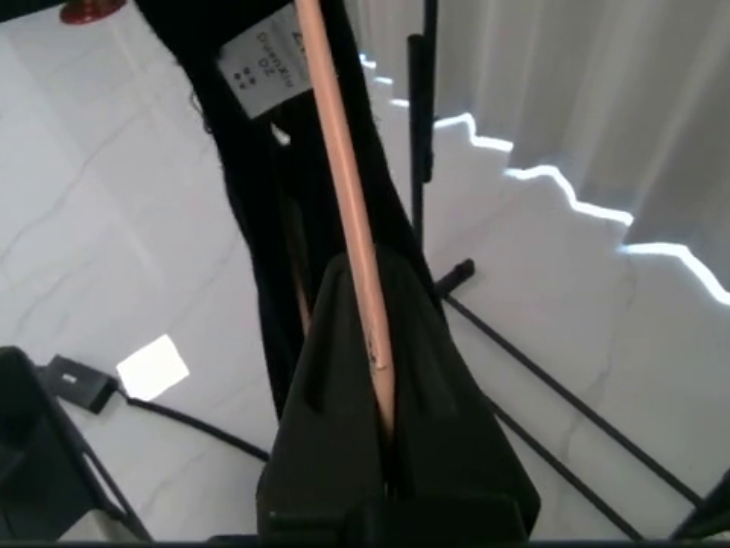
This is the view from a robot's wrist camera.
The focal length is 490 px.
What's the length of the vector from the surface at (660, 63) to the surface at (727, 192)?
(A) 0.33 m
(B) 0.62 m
A
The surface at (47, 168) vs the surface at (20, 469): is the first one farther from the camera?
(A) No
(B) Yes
B
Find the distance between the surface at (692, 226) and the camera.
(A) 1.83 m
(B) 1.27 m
B
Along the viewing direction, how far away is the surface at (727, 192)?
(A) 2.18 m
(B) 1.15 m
B
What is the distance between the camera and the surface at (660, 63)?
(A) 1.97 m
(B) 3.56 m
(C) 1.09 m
C
